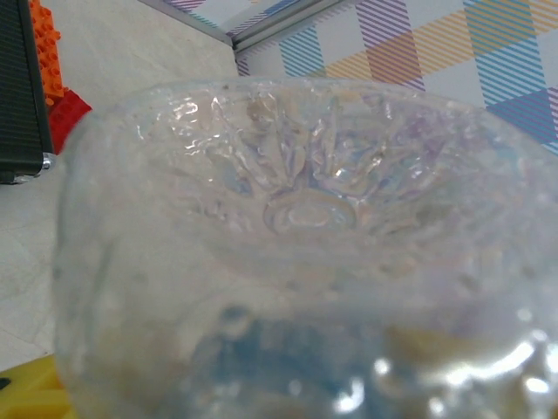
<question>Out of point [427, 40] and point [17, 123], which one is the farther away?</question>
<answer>point [427, 40]</answer>
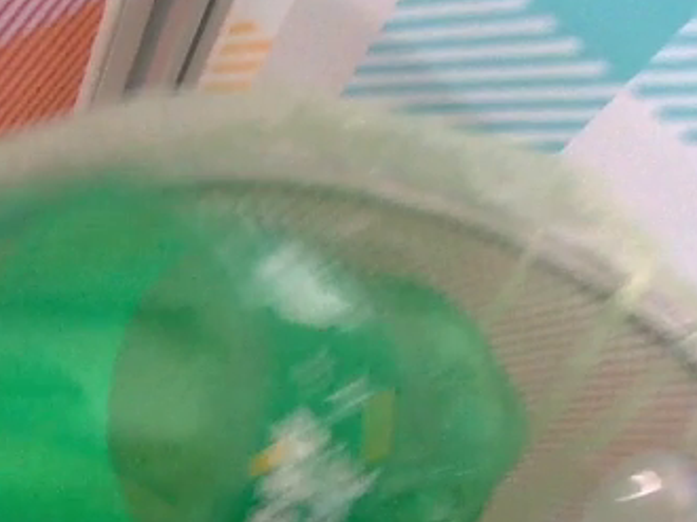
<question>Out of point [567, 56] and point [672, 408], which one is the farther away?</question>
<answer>point [567, 56]</answer>
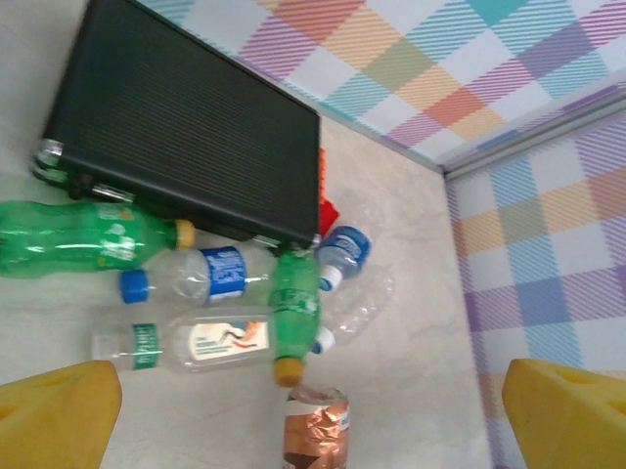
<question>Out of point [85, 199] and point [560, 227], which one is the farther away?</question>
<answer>point [560, 227]</answer>
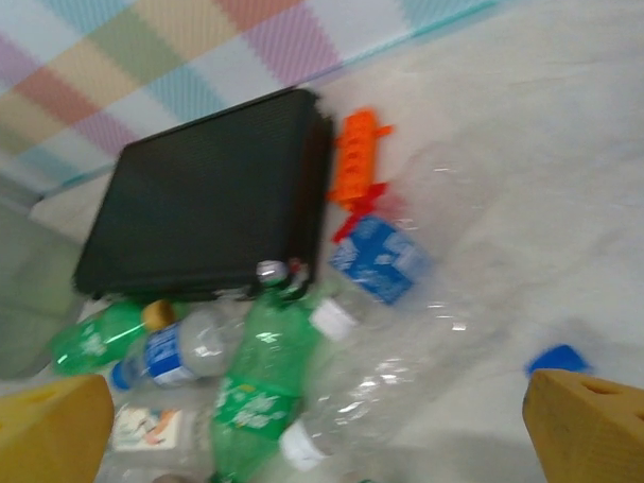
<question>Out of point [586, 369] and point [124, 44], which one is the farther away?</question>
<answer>point [124, 44]</answer>
